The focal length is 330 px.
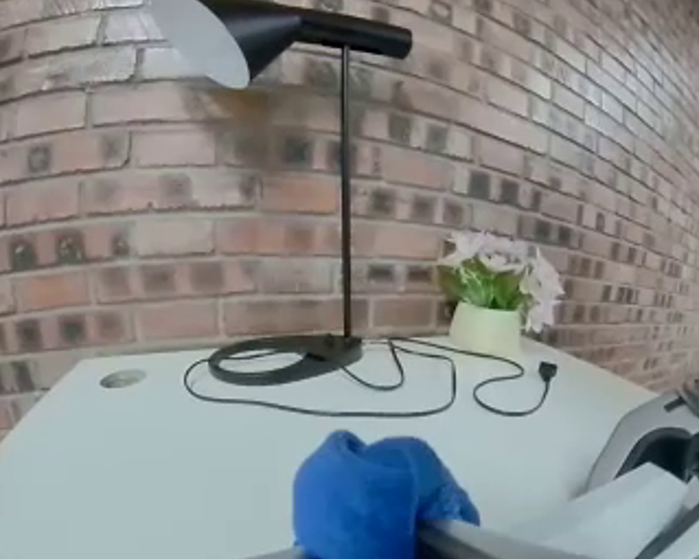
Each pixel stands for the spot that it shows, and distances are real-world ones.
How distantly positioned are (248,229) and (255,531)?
40.4 cm

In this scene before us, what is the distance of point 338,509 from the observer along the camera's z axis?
75 millimetres

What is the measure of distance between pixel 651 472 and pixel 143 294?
0.576m

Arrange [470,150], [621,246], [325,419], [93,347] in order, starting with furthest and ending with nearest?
[621,246] → [470,150] → [93,347] → [325,419]

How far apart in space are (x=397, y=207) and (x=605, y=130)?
0.632 metres

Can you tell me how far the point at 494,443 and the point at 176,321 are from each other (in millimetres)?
447

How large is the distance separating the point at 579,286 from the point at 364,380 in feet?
2.165

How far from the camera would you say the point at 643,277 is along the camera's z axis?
0.832 metres

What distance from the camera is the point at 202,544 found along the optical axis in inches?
5.53

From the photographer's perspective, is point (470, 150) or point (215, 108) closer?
point (215, 108)

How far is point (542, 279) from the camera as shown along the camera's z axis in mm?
459

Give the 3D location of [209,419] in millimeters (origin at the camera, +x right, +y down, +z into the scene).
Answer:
(-134, 125, 278)

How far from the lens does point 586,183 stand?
0.688m

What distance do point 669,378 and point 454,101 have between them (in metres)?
1.520

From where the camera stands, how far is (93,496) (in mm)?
165

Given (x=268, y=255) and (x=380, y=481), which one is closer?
(x=380, y=481)

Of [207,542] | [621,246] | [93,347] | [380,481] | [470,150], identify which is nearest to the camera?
[380,481]

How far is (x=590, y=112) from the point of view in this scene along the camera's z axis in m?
0.669

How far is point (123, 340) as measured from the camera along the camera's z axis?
1.433 ft

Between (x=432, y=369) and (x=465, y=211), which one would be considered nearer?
(x=432, y=369)

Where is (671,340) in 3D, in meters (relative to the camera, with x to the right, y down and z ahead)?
(1.322, 0.173, 0.996)

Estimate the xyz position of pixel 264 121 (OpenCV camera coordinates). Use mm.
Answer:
(-122, -229, 471)

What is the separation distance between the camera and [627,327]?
0.842m
